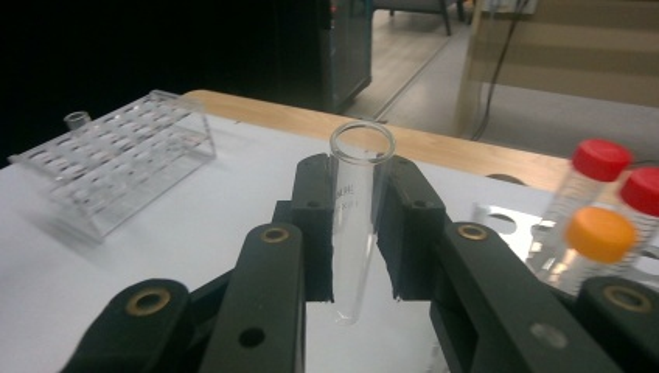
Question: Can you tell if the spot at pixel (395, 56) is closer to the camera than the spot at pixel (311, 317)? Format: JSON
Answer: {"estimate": false}

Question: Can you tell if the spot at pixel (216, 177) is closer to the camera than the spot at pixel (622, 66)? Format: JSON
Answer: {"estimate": true}

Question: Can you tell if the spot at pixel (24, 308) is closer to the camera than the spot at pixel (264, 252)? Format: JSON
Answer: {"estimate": false}

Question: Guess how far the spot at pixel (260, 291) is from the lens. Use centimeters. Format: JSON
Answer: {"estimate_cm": 5.8}

